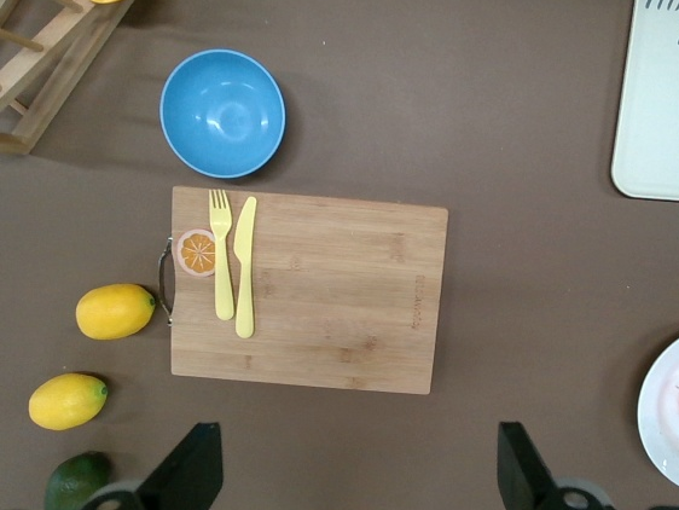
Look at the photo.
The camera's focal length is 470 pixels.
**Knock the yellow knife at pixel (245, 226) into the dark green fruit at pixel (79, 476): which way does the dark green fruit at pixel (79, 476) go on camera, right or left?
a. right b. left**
b

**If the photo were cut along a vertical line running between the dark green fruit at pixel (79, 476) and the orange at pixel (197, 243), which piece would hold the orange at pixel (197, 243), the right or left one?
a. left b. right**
b

